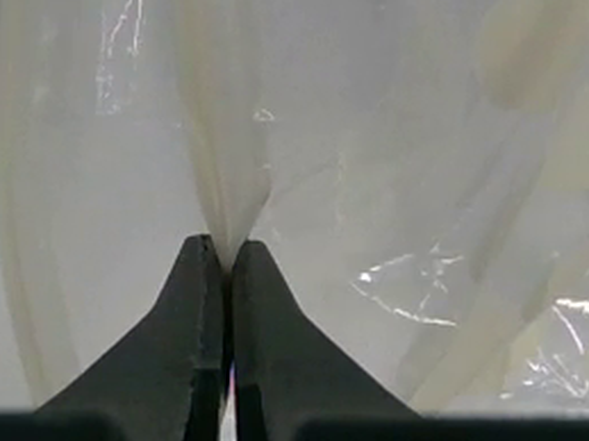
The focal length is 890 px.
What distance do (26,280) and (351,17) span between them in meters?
0.173

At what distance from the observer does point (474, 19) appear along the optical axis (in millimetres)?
313

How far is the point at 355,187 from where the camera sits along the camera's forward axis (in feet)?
1.090

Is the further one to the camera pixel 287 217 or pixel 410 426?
pixel 287 217

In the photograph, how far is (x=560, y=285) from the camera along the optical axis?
32.2cm

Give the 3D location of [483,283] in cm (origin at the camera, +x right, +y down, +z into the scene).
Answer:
(6.7, 2.2, 32.8)

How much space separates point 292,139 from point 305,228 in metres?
0.034

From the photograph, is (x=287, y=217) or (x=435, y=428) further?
(x=287, y=217)

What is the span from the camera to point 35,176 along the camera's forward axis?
0.362m

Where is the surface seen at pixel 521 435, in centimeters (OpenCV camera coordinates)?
(0.9, 0.8, 3.6)

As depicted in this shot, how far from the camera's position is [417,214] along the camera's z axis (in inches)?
12.97

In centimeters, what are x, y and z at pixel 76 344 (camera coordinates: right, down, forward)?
(-9.1, 5.1, 36.9)

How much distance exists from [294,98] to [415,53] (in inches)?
1.87

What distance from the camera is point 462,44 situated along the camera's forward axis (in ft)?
1.034

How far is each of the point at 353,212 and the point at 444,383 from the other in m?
0.070

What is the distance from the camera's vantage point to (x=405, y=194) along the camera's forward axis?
12.95 inches

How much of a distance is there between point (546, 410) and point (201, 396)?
0.269m

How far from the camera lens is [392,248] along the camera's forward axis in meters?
0.333

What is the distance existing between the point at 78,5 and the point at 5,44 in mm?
36

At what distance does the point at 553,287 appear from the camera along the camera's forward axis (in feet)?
1.058
